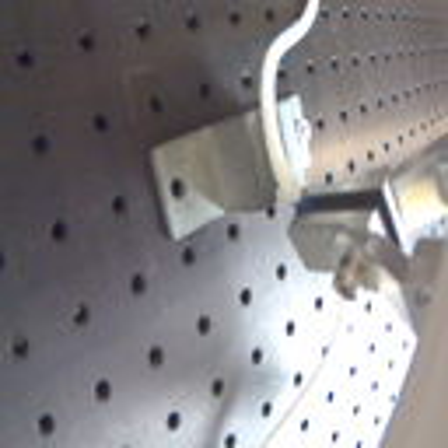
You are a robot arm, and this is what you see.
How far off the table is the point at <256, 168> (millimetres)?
Roughly 29 mm.

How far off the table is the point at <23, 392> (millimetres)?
Roughly 0 mm.

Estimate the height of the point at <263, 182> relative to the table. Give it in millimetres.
Roughly 29 mm.

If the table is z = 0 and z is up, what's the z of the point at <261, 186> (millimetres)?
Roughly 29 mm.

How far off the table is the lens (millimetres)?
Roughly 135 mm.

